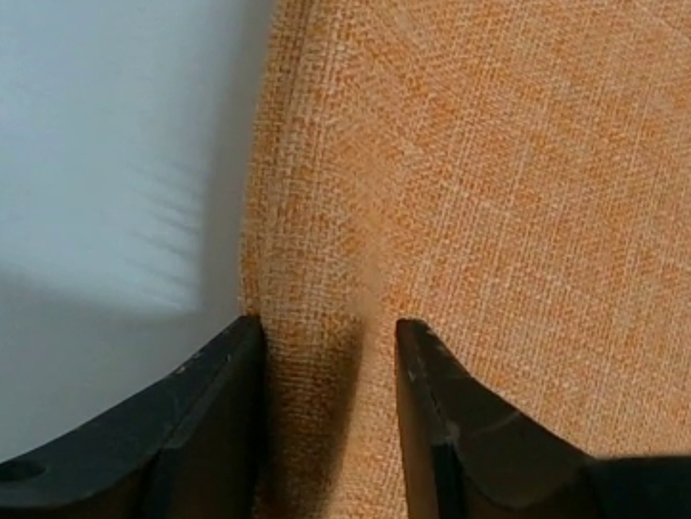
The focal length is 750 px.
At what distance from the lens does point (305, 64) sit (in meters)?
0.147

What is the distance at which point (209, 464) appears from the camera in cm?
9.7

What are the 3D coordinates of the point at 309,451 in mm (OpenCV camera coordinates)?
(-7, 38, 149)

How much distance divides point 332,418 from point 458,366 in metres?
0.049

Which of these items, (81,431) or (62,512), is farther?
(81,431)

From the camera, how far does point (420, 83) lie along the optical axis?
0.531ft

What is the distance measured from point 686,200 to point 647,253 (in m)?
0.019

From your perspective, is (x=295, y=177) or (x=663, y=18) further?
(x=663, y=18)

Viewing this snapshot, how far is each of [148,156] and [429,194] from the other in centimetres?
6.1

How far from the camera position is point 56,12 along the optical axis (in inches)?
6.02

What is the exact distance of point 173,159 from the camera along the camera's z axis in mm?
161

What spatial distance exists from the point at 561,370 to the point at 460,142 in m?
0.062

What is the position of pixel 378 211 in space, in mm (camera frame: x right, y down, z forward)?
(7, -10, 156)

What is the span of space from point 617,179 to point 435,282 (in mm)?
59

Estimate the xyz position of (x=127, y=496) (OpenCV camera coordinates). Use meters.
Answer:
(-0.019, 0.021, 0.067)

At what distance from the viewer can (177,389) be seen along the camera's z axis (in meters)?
0.103

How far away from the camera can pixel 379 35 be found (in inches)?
6.09

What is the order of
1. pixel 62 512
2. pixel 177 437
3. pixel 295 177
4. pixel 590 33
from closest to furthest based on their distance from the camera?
pixel 62 512 → pixel 177 437 → pixel 295 177 → pixel 590 33

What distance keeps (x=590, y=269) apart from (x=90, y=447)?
13.7 centimetres

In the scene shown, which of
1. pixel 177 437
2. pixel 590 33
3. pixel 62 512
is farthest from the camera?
pixel 590 33

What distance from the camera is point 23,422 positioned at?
0.151 m

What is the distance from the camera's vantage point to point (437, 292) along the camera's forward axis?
167 millimetres

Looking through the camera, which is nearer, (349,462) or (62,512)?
(62,512)
